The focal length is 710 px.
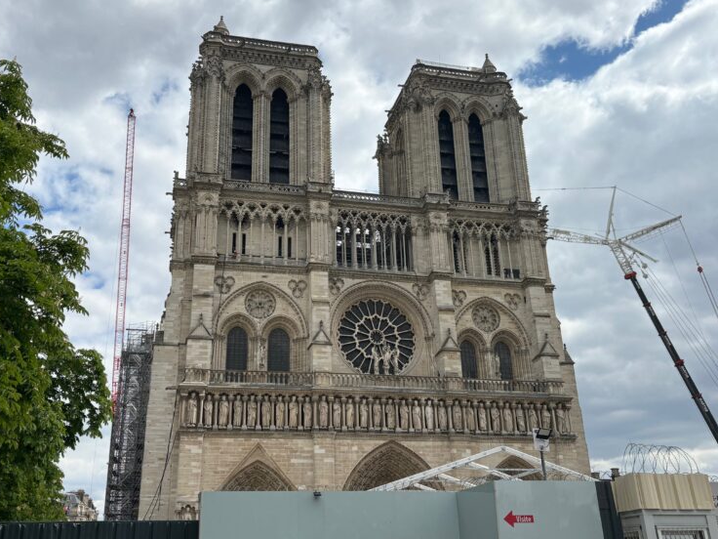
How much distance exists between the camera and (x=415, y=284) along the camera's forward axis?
129 feet

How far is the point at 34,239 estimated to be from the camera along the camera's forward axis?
534 inches

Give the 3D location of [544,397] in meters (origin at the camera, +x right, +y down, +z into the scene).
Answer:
(9.56, 6.59, 37.21)

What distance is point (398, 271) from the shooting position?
39.2 metres

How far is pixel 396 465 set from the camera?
112ft

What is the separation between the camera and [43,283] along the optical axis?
37.8 feet

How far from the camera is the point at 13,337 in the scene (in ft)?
36.1

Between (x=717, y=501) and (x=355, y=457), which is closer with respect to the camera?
(x=717, y=501)

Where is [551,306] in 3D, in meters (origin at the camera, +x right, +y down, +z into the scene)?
(10.81, 2.04, 40.43)

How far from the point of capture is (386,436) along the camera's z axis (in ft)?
112

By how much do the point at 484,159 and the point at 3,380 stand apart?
38.1 m

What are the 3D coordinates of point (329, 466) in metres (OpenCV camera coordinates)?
(-1.35, 8.90, 32.64)

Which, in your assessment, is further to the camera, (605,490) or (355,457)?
(355,457)

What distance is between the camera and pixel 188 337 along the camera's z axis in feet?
111

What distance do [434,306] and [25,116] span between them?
2728 centimetres

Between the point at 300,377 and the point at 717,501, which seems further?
the point at 300,377

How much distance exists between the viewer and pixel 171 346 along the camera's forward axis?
34467mm

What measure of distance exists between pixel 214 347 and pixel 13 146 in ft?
79.6

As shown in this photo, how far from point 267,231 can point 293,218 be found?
165cm

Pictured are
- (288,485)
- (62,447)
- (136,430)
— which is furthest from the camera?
(136,430)

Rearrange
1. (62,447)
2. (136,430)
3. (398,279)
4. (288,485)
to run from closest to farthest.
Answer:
(62,447), (288,485), (398,279), (136,430)

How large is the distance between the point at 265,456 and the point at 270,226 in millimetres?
12217

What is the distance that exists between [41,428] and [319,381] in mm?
21930
